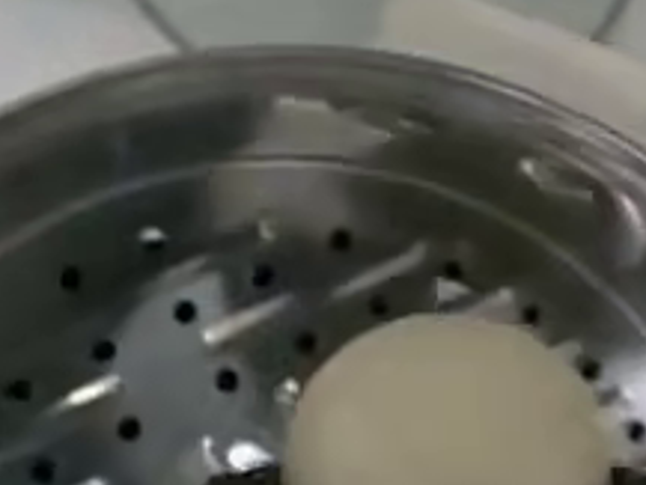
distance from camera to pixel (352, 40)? That's 46.0 cm.
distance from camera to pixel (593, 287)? That's 28.6 cm.
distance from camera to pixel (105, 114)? That's 22.2 cm.
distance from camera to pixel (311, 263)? That's 28.8 cm.
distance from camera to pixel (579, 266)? That's 28.5 cm.
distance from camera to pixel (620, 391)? That's 28.5 cm.
